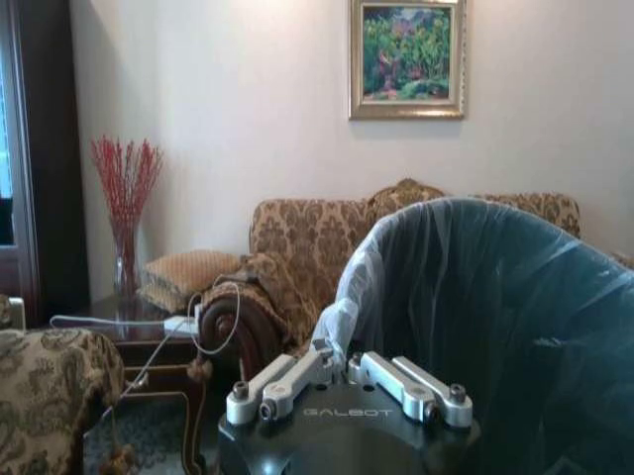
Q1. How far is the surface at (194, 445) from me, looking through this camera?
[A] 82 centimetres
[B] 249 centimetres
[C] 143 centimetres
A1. [C]

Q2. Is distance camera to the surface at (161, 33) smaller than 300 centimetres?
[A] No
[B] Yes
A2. [B]

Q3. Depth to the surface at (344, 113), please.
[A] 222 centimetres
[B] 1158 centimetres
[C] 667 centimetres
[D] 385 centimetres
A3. [A]

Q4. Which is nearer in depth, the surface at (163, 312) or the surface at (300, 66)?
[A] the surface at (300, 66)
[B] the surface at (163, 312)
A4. [B]

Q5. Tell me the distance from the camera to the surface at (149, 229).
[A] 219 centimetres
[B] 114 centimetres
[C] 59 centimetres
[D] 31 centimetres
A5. [A]

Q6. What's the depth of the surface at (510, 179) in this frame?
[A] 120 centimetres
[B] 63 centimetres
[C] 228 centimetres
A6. [C]

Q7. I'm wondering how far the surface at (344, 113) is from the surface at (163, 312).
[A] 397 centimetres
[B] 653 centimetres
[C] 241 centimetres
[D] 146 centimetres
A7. [D]

